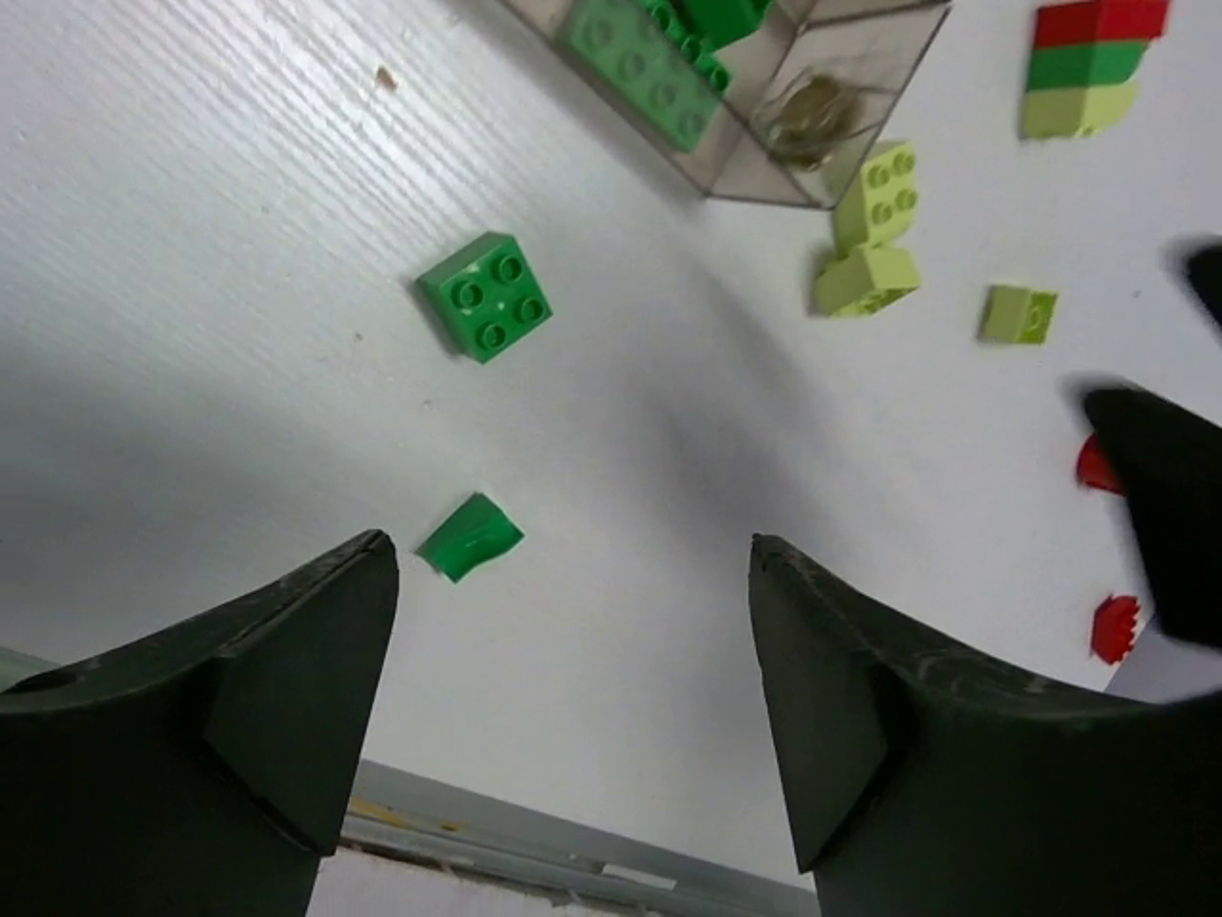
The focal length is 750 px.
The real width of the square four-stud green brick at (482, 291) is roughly 3 centimeters.
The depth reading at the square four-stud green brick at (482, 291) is 24 centimeters.
